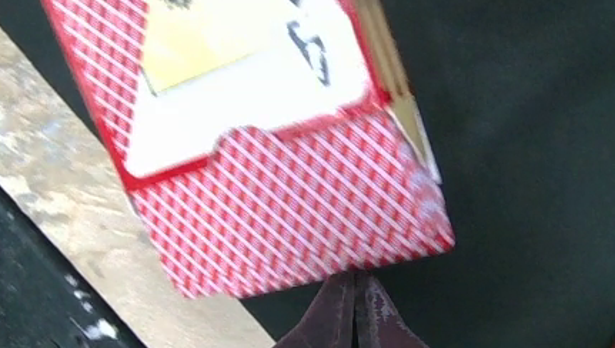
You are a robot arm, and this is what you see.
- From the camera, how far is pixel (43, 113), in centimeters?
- 17.3 cm.
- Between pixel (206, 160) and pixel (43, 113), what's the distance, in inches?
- 2.5 in.
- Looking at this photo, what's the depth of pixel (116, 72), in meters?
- 0.136 m.
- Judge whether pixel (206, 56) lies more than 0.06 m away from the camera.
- Yes.
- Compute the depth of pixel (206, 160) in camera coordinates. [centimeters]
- 13.3 cm.
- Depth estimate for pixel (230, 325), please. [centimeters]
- 16.9 cm.
